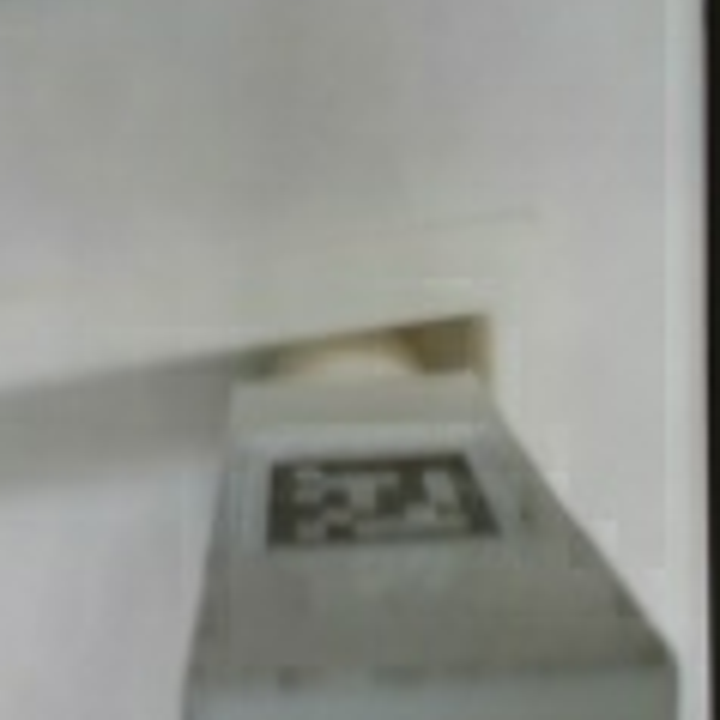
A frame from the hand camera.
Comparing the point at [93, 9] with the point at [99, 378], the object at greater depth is the point at [99, 378].
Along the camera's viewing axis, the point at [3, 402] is 14cm out.
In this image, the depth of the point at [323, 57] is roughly 12cm.
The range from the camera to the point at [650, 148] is 12cm.
